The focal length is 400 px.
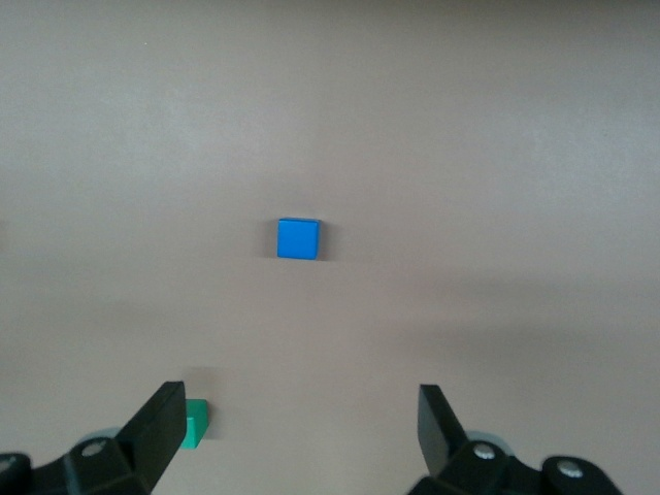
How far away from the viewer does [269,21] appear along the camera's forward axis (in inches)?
20.39

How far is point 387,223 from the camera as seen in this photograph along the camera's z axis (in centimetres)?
55.7

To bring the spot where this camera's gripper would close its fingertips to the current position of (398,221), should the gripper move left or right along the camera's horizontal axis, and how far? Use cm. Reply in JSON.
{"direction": "right", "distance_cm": 10.2}

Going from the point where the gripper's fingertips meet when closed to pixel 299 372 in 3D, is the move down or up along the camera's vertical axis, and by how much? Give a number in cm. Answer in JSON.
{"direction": "down", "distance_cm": 12.5}

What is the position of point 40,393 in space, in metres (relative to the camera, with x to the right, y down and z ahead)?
(-0.453, 0.224, 0.613)

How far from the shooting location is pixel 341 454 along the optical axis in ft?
2.024

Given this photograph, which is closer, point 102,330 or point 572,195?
point 572,195

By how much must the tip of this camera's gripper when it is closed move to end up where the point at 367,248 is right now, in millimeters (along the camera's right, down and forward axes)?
(60, -61, 400)

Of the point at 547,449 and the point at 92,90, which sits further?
the point at 547,449

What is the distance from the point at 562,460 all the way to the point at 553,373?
0.571m

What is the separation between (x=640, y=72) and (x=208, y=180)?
591 millimetres

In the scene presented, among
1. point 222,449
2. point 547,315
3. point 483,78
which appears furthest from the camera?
point 222,449

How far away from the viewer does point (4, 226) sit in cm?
57.1

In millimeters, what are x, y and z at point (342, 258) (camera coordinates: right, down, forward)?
(14, 13, 567)

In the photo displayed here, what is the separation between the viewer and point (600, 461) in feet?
1.993

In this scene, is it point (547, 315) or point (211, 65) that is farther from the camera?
point (547, 315)

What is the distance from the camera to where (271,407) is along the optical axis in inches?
23.91

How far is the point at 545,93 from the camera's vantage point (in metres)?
0.523

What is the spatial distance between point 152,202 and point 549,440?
2.258 feet

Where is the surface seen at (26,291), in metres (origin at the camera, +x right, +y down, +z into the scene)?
(-0.455, 0.063, 0.587)

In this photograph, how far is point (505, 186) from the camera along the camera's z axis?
0.545 metres

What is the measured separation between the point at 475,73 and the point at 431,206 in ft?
0.599

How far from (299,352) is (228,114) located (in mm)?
351

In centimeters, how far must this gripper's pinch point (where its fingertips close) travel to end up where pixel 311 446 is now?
51.5

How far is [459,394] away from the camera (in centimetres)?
59.5

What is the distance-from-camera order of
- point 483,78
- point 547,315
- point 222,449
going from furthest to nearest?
1. point 222,449
2. point 547,315
3. point 483,78

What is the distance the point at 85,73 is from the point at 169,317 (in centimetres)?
35.5
